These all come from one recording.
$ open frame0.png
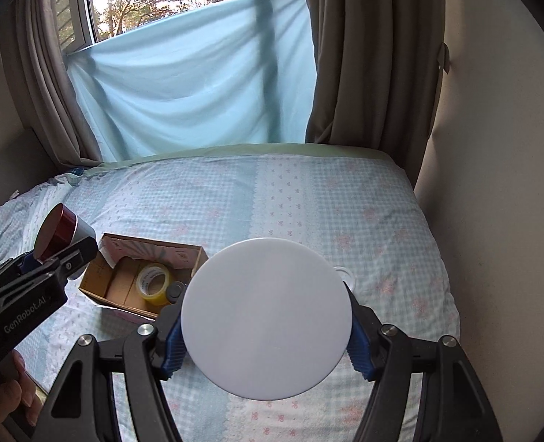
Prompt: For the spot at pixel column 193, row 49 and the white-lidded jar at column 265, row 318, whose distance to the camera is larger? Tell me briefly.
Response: That would be the spot at pixel column 193, row 49.

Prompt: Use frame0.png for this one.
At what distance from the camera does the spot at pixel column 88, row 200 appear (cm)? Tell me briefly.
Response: The spot at pixel column 88, row 200 sits about 73.3 cm away.

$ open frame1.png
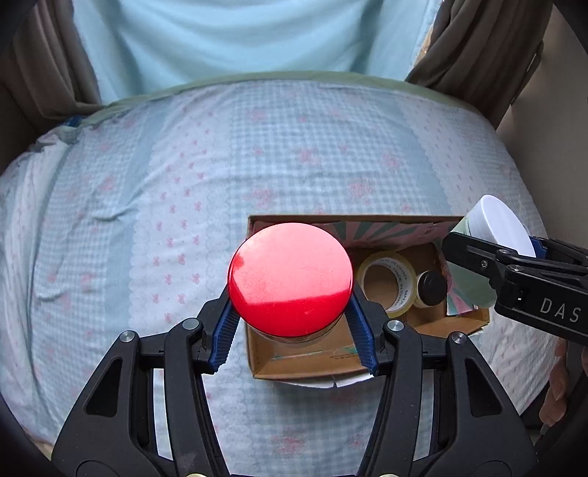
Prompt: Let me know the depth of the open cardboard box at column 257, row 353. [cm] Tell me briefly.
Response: The depth is 19.9 cm.

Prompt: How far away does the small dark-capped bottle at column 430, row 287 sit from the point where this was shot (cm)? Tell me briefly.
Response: About 27.3 cm.

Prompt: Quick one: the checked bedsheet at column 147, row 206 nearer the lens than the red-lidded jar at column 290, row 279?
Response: No

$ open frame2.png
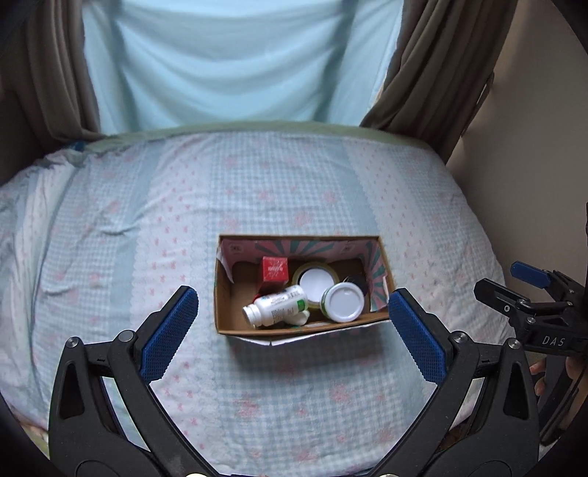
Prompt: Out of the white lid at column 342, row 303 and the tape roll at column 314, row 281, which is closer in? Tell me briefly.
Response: the white lid

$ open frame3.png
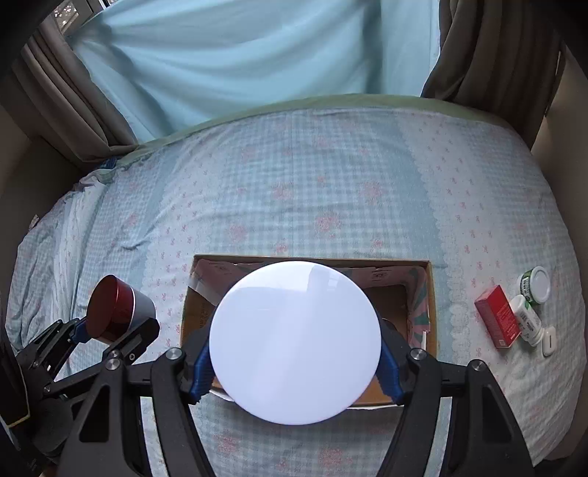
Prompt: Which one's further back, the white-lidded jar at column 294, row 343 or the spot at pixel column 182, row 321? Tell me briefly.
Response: That would be the spot at pixel column 182, row 321.

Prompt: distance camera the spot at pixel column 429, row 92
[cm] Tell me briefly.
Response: Somewhere near 49.9 cm.

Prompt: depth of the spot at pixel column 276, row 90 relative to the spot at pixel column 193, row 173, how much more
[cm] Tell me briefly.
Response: Roughly 18.4 cm farther from the camera.

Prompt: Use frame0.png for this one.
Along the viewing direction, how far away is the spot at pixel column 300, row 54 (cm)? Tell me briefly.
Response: About 72.3 cm.

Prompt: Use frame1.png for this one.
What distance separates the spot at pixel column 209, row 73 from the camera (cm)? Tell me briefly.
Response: Depth: 67.6 cm.

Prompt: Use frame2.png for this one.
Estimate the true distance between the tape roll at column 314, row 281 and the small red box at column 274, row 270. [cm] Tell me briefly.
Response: ~10.4 cm

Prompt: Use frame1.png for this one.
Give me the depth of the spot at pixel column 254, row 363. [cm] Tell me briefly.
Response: It's roughly 18.4 cm from the lens.

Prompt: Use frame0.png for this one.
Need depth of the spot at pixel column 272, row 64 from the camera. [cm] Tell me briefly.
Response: Estimated at 76.5 cm.

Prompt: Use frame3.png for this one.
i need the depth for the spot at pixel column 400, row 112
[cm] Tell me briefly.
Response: Around 44.3 cm.

